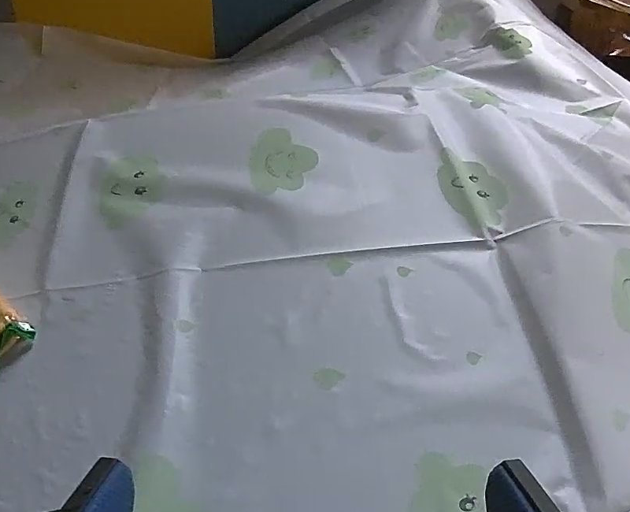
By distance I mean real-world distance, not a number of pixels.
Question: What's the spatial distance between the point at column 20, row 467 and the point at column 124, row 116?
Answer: ~10.7 inches

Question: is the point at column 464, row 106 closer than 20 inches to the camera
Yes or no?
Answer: yes

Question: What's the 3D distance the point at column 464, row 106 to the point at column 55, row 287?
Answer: About 12.4 inches, straight-line.

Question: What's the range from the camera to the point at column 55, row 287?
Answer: Roughly 9.8 inches from the viewpoint.

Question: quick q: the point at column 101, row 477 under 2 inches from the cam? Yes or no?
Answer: no

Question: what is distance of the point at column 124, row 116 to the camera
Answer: Looks like 14.0 inches.

